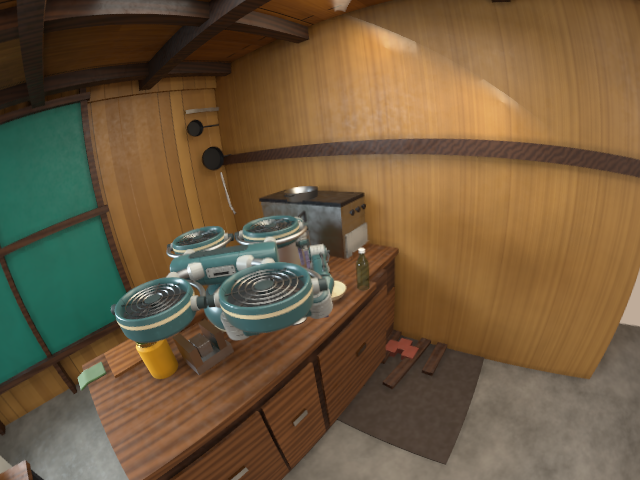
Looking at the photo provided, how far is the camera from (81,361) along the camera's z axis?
72.28 inches

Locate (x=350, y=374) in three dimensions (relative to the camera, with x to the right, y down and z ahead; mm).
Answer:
(186, 820, 1564)

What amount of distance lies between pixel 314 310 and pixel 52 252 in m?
2.356

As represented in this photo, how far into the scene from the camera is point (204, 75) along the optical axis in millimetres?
2293

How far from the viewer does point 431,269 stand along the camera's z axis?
1929mm

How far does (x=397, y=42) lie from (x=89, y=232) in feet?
9.205

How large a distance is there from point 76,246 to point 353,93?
2.566 meters

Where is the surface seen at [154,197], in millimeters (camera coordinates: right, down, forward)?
(-1625, -417, 2396)

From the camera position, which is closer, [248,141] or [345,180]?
[345,180]

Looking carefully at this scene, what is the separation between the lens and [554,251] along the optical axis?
1.317 m

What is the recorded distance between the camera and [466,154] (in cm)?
146.0

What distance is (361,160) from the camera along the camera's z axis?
197.3 cm

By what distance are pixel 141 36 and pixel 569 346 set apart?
370.4 centimetres

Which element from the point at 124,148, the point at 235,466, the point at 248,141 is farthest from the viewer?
the point at 248,141

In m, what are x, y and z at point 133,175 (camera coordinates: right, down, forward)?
(-1.755, -0.607, 2.180)

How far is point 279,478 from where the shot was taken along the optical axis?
1133 mm

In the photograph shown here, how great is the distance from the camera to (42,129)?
1324mm

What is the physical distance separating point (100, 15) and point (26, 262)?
6.410 feet

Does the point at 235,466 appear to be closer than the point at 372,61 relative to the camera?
Yes

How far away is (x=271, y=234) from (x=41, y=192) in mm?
2129

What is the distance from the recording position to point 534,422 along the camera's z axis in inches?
46.53

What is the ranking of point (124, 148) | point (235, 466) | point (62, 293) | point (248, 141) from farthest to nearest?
point (248, 141) → point (124, 148) → point (62, 293) → point (235, 466)

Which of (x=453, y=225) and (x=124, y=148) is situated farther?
(x=124, y=148)
